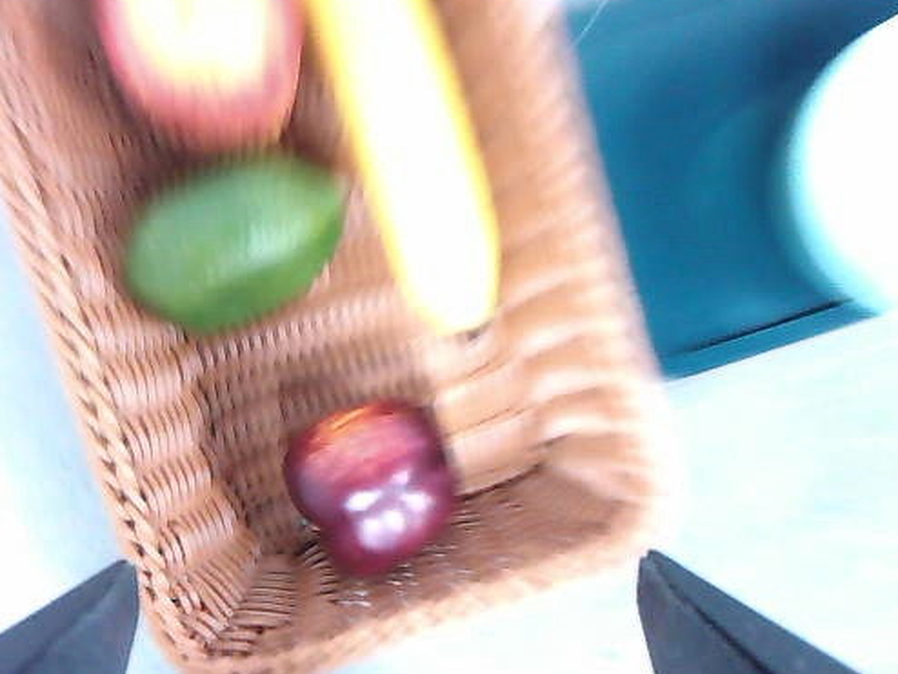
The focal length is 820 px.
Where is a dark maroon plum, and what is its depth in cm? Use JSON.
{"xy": [368, 475], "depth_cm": 29.7}
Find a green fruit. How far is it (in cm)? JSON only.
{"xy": [235, 242], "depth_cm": 29.1}
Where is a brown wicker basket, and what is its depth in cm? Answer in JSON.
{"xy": [537, 398], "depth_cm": 33.9}
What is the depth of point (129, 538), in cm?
29.4
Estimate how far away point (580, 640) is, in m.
0.364
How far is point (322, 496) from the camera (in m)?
0.304
